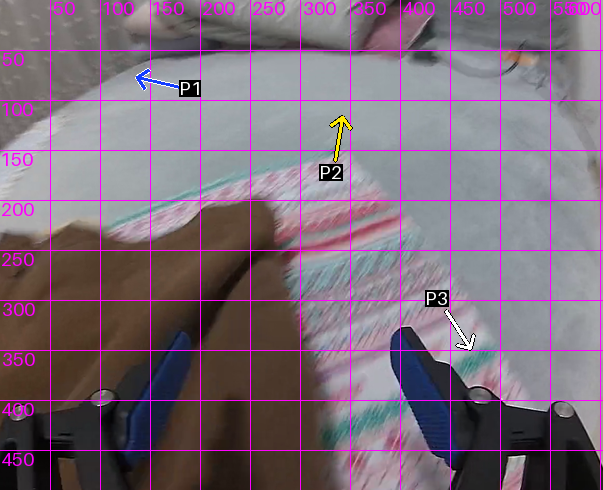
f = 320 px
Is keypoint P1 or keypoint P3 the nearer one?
Keypoint P3
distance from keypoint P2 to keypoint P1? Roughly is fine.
98 cm
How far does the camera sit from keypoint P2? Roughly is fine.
50 cm
